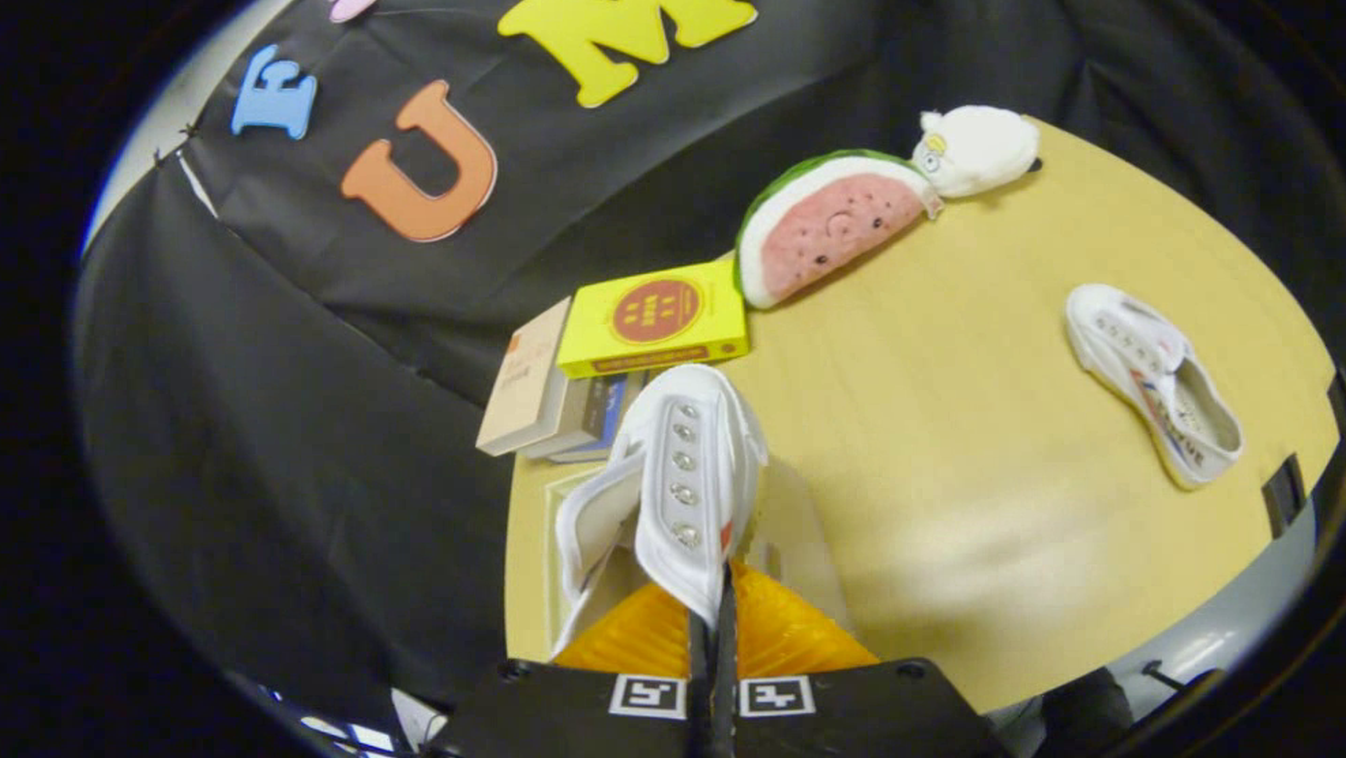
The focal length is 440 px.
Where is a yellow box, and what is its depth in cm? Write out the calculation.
Location: (657, 318)
Opposite edges: (561, 342), (743, 304)
Apparent size = √((743 - 561)² + (342 - 304)²) = 186 px
Real size ≈ 26.2 cm
Depth = focal length × real size / apparent size = 440 × 26.2 / 186 = 62.0 cm
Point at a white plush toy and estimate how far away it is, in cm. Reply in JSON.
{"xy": [972, 157], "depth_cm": 43.9}
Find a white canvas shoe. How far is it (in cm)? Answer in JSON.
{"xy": [681, 475], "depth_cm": 14.1}
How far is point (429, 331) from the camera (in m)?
0.82
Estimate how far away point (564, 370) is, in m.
0.58
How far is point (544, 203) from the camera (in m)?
0.69
